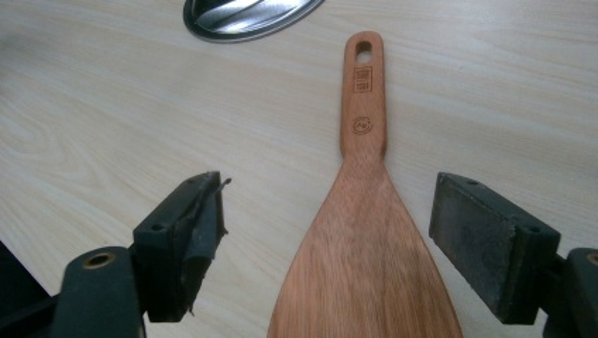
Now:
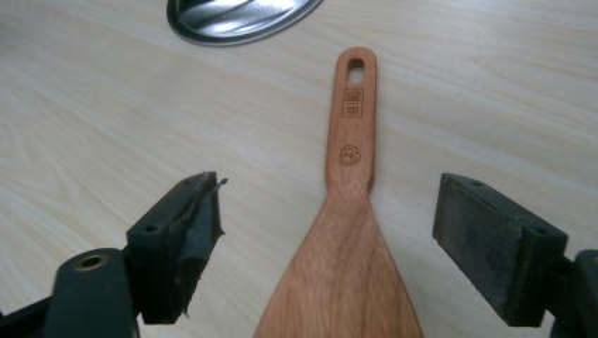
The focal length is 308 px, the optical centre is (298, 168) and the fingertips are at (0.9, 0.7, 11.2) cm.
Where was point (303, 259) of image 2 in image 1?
[324, 220]
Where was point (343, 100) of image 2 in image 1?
[353, 78]
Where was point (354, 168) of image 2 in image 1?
[367, 136]
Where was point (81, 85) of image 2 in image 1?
[106, 86]
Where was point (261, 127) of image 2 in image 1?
[277, 109]
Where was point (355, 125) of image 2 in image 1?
[366, 98]
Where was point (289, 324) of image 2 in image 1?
[314, 280]
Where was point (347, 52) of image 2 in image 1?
[355, 37]
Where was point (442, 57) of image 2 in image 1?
[444, 35]
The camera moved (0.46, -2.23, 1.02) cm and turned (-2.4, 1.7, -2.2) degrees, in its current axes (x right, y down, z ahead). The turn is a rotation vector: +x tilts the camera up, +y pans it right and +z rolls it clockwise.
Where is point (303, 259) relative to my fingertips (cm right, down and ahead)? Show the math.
Match in image 1: (324, 220)
Lens distortion: small
With the camera's turn undone = (324, 220) rotated by (2.4, -1.7, 2.2) degrees = (313, 208)
Parallax in y = 208 - 259 = -51 px
Pixels from centre = 208 - 168 = 40 px
Depth = (focal length · move down - pixels from centre · move ahead) / parallax = (308 · (-2.23) - 40 · 1.02) / (-51) = (-686.84 - 40.8) / (-51) = -727.64 / (-51) = 14.3 cm
Right of the camera = (x - centre x) · depth / focal length = (303 - 298) · 14.3 / 308 = 0.2 cm
Down from the camera = (y - centre y) · depth / focal length = (259 - 168) · 14.3 / 308 = 4.2 cm
From the fingertips = (right, down, depth) - fingertips = (0.2, 4.2, 14.3) - (0.9, 0.7, 11.2) = (-0.7, 3.5, 3.1) cm
If I closed now, would that point be between the fingertips? no
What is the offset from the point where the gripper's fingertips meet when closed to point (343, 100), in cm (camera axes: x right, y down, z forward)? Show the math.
Match in image 1: (353, 78)
Lens distortion: small
With the camera's turn undone = (353, 78) rotated by (2.4, -1.7, 2.2) degrees = (348, 66)
Parallax in y = 66 - 100 = -34 px
Pixels from centre = 66 - 168 = -102 px
Depth = (focal length · move down - pixels from centre · move ahead) / parallax = (308 · (-2.23) - (-102) · 1.02) / (-34) = (-686.84 - (-104.04)) / (-34) = -582.8 / (-34) = 17.1 cm
Right of the camera = (x - centre x) · depth / focal length = (343 - 298) · 17.1 / 308 = 2.5 cm
Down from the camera = (y - centre y) · depth / focal length = (100 - 168) · 17.1 / 308 = -3.8 cm
From the fingertips = (right, down, depth) - fingertips = (2.5, -3.8, 17.1) - (0.9, 0.7, 11.2) = (1.6, -4.5, 5.9) cm
If I closed now, would that point be between the fingertips? no
